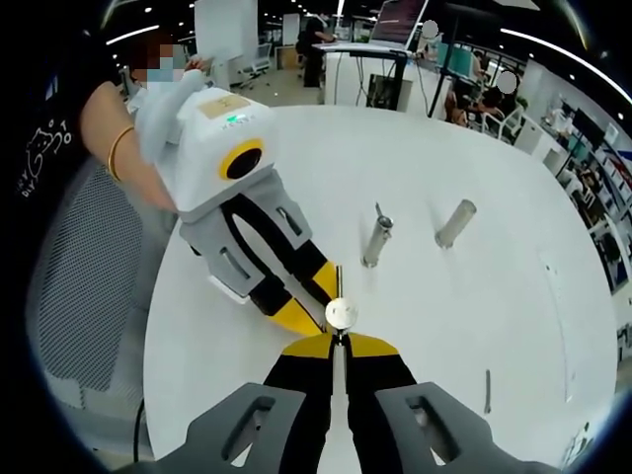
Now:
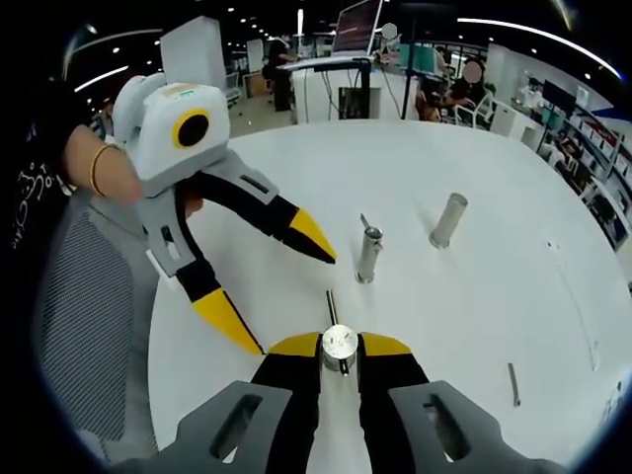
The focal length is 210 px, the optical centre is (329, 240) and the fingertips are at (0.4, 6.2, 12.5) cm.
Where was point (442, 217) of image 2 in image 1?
[451, 220]
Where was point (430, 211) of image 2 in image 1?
[440, 211]
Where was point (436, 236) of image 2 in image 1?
[442, 236]
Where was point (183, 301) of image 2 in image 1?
[193, 263]
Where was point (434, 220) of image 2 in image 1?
[442, 221]
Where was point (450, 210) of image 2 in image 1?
[459, 214]
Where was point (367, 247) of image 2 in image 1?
[377, 234]
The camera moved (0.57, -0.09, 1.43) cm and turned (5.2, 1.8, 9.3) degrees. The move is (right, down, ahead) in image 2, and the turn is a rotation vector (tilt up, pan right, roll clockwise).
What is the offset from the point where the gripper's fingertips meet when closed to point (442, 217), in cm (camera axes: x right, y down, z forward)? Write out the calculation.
Same point in image 1: (451, 220)
Lens distortion: too large to triangulate
Estimated depth ≈ 19.5 cm
Right of the camera ≈ 11.8 cm
Down from the camera ≈ -2.4 cm
Offset = (right, down, depth) − fingertips = (11.8, -2.4, 19.5) − (0.4, 6.2, 12.5) = (11.4, -8.6, 7.0) cm
Would closing now pinch that exact spot? no
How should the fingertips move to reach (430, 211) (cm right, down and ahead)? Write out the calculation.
Same point in image 1: (440, 211)
Lens distortion: too large to triangulate
Estimated depth ≈ 25.3 cm
Right of the camera ≈ 13.3 cm
Down from the camera ≈ -3.8 cm
Offset = (right, down, depth) − fingertips = (13.3, -3.8, 25.3) − (0.4, 6.2, 12.5) = (12.9, -10.0, 12.8) cm
Would closing now pinch that exact spot? no
